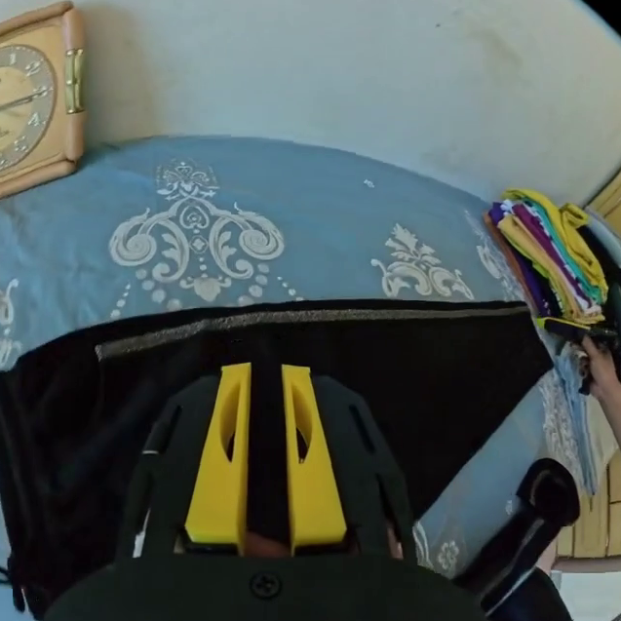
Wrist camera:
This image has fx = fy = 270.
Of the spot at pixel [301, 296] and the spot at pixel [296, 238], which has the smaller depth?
The spot at pixel [301, 296].
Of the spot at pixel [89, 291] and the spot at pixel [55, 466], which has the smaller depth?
The spot at pixel [55, 466].
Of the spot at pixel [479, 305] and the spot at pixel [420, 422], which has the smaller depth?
The spot at pixel [420, 422].
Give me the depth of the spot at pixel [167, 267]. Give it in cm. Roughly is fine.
Approx. 30cm.
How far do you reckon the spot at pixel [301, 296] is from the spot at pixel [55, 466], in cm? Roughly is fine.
Approx. 32cm.
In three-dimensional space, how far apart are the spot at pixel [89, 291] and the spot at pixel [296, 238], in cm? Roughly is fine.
Approx. 28cm.
